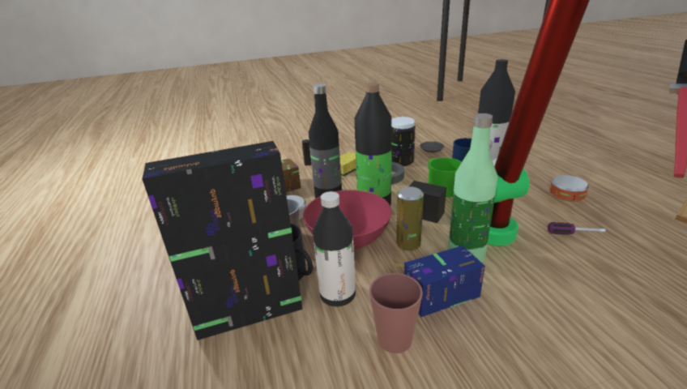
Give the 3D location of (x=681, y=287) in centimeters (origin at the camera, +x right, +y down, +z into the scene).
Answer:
(61.6, 16.9, 71.6)

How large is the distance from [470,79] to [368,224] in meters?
1.478

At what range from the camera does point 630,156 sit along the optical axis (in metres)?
1.195

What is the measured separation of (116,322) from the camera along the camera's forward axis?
71.6 centimetres

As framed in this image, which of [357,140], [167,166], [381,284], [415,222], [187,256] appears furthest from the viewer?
[357,140]

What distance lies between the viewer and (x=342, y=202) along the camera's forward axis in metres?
0.959

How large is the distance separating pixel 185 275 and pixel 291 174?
1.739 ft

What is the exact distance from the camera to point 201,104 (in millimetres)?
1944

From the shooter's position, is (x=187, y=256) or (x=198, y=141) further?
(x=198, y=141)

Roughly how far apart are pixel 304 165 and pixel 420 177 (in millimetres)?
372

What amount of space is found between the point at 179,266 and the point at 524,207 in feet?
2.627

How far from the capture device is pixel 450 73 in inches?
88.14

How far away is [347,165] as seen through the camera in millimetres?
1175

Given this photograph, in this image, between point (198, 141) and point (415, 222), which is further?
point (198, 141)

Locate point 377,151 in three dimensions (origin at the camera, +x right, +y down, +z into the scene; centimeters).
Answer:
(7.8, -9.9, 91.5)

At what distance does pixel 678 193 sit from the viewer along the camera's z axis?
99.6 cm

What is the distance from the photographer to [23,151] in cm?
151.2
